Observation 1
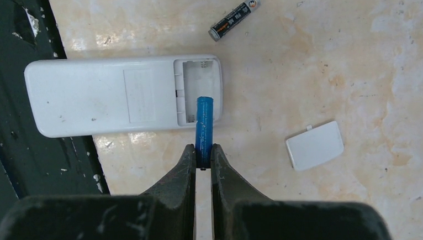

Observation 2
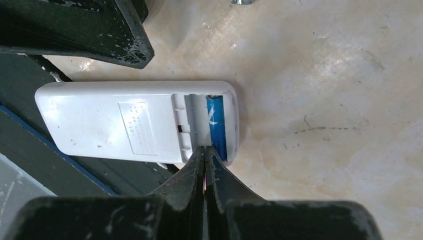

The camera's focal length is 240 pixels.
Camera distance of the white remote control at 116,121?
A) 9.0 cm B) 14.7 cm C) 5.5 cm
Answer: B)
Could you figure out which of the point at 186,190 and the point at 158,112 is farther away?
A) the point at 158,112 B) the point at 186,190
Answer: A)
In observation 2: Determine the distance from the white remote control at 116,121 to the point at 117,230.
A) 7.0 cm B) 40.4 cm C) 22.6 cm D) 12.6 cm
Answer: D)
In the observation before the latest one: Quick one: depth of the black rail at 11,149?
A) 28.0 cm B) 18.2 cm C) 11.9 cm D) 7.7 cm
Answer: B)
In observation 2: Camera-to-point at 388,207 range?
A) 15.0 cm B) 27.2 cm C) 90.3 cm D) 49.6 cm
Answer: A)
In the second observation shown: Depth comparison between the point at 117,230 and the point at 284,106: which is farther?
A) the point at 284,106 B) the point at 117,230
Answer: A)
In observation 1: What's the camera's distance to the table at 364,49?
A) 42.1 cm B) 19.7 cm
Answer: B)
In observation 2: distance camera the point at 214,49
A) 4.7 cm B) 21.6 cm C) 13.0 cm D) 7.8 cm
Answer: C)
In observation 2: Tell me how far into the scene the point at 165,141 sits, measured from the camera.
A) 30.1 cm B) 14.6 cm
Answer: B)
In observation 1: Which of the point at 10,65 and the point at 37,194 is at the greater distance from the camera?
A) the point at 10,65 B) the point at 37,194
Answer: B)
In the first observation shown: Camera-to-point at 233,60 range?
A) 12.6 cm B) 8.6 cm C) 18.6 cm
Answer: C)
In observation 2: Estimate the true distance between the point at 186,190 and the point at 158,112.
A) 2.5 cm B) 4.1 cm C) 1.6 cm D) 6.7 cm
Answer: D)
